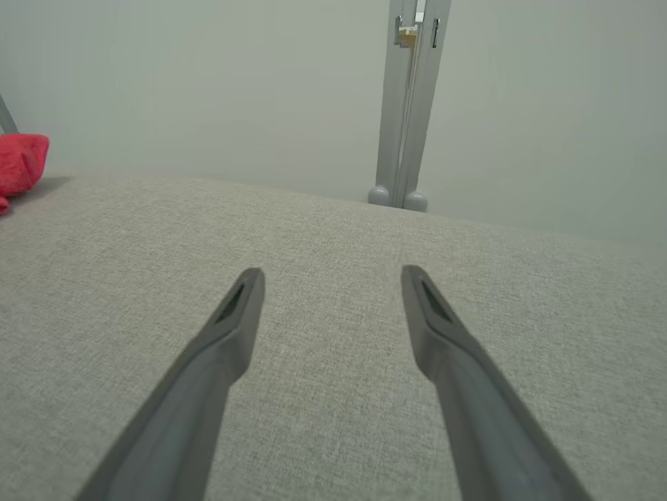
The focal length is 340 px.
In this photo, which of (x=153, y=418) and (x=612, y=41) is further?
(x=612, y=41)

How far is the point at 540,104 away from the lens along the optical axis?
0.49 meters

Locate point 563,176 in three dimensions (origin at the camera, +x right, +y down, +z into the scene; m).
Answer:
(0.353, -0.113, 0.532)

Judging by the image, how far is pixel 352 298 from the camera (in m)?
0.23

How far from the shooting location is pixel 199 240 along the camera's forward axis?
0.910ft

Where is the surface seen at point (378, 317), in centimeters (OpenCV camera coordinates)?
(2.8, 4.2, 21.4)

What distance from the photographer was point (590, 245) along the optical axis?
29.5 cm

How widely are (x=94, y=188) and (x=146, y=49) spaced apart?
0.41 metres

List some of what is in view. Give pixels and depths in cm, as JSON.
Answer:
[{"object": "pale wall", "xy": [569, 104], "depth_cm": 47.6}, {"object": "grey post", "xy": [406, 104], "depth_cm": 54.4}]

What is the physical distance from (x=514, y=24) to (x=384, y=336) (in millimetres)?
468

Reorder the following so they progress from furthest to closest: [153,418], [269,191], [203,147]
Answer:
[203,147], [269,191], [153,418]

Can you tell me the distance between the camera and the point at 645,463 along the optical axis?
152 mm

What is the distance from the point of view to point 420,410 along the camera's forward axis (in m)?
0.17

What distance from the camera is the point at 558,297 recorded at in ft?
0.78

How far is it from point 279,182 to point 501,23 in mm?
446

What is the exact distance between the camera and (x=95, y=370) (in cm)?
18.2

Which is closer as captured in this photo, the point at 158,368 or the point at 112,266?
the point at 158,368

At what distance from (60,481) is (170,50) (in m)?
0.68
